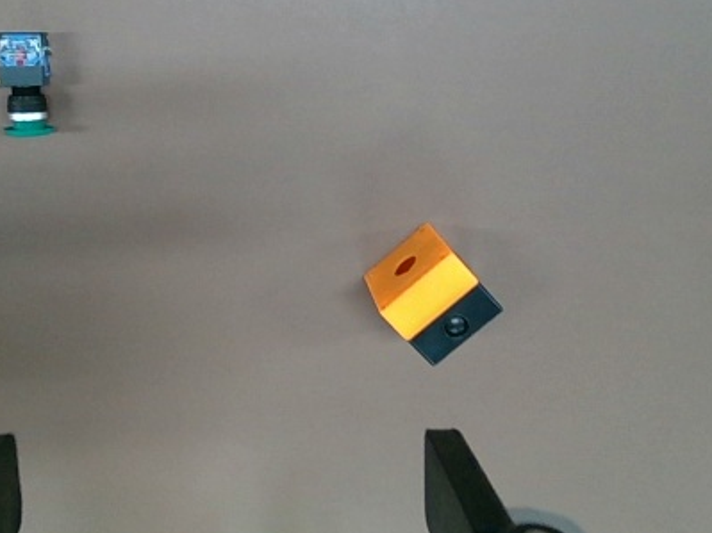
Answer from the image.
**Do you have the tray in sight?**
no

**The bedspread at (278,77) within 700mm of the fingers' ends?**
I can't tell, because I don't see any bedspread.

**Hey, is the orange cube at (422,291) within 170mm of your fingertips right now?**
no

